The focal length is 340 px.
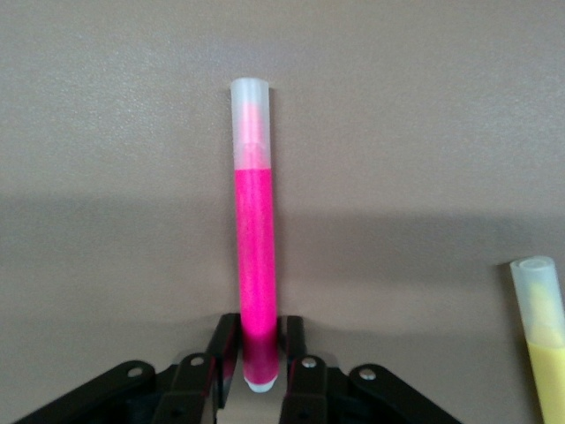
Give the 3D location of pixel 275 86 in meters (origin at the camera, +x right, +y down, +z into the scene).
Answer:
(-0.004, -0.054, 0.144)

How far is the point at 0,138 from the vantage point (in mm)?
151

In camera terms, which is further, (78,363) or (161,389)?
(78,363)

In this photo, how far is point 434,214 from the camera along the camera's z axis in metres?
0.147

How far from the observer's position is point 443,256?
0.489ft

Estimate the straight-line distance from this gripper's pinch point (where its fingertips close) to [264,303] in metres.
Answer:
0.032

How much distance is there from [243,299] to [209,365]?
3.2cm

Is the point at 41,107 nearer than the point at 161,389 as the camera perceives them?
No

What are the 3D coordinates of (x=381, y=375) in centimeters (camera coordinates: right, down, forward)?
(3.1, 5.2, 10.8)

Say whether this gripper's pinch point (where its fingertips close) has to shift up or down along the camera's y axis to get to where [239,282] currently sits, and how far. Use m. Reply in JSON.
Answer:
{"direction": "up", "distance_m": 0.031}

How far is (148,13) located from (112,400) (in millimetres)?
145

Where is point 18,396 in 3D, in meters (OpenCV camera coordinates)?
(-0.129, 0.089, 0.164)

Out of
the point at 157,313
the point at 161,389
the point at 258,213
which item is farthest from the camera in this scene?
the point at 157,313

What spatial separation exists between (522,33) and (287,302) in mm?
149

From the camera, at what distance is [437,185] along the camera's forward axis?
0.146 m

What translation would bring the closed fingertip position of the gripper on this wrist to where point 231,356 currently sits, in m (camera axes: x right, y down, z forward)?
(-0.011, 0.000, -0.021)

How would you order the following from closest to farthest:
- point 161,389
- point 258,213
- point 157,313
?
point 161,389 → point 258,213 → point 157,313

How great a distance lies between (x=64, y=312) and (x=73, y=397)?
74 millimetres

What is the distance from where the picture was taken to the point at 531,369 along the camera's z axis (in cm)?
15.3

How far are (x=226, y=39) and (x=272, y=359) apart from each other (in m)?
0.137

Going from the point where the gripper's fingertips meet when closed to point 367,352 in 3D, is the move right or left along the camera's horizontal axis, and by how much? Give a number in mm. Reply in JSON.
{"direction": "right", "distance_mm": 49}

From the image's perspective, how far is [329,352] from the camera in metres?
0.156

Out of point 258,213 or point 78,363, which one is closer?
point 258,213

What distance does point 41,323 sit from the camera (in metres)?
0.160

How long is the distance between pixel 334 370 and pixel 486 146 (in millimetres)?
110

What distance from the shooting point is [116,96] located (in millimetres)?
147

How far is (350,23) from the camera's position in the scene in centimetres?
14.0
